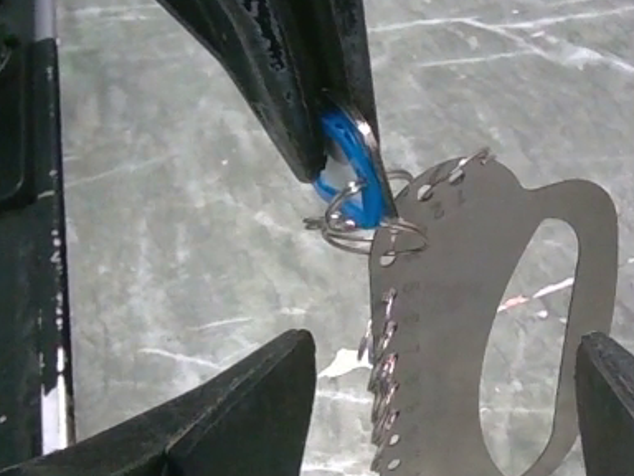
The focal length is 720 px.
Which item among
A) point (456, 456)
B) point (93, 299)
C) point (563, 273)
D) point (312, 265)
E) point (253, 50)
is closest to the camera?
point (253, 50)

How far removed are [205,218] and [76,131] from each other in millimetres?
102

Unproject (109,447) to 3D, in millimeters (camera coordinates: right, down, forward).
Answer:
(-24, 25, 93)

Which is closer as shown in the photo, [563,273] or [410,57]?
[563,273]

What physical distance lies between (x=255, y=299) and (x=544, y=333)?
0.124m

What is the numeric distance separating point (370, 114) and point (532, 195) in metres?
0.057

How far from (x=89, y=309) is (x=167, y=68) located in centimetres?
14.2

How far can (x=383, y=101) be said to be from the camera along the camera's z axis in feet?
1.162

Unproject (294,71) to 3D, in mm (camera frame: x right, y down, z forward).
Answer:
(-3, -28, 123)

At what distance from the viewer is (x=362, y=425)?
27.4 cm

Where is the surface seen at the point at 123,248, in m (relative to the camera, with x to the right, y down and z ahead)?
(-0.086, 0.005, 0.356)

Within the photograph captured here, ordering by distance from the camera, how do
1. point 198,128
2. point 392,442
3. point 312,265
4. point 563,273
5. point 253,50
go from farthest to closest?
point 198,128, point 312,265, point 563,273, point 392,442, point 253,50

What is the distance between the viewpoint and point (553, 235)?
0.947 feet

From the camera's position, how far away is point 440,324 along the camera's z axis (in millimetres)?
170

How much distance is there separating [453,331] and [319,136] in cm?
6.6

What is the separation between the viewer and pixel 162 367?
0.315 metres

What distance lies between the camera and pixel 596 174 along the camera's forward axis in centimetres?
29.7

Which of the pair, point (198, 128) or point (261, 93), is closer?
point (261, 93)

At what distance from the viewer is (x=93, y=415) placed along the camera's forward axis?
314 mm

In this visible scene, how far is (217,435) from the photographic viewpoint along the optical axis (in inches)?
3.79

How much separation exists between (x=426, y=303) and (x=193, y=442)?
3.23 inches

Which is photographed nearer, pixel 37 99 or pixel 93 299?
pixel 93 299

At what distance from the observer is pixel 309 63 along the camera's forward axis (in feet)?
0.415
